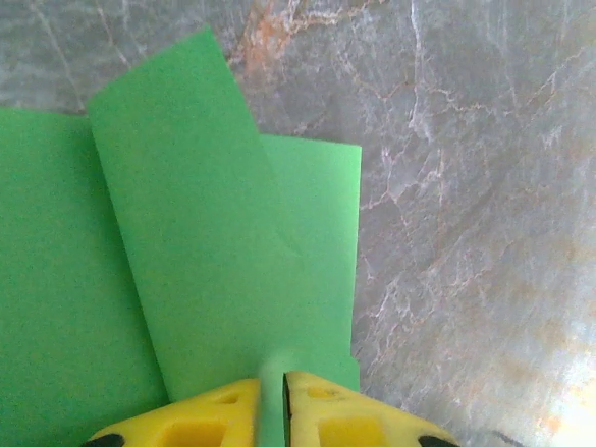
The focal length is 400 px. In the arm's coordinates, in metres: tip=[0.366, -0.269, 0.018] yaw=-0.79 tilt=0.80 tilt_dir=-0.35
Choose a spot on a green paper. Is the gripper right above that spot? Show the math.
Green paper: pixel (49, 356)
Where the gripper would land: (258, 387)
Offset right in the image: about -0.045 m
Offset up in the image: about 0.020 m
Image right, in the arm's axes = (cos(yaw), sin(yaw)) = (cos(-0.79), sin(-0.79)) = (0.704, -0.710)
Image up, in the arm's axes = (-sin(yaw), cos(yaw)) = (0.710, 0.704)
Move = offset right * image right + offset up * image up = -0.045 * (0.704, -0.710) + 0.020 * (0.710, 0.704) = (-0.017, 0.046) m
New position = tip + move = (0.366, -0.269) + (-0.017, 0.046) = (0.349, -0.223) m
Distance to move = sqrt((-0.017)^2 + 0.046^2) = 0.049 m
Lined up (within 0.02 m)? 0.049 >= 0.02, so no
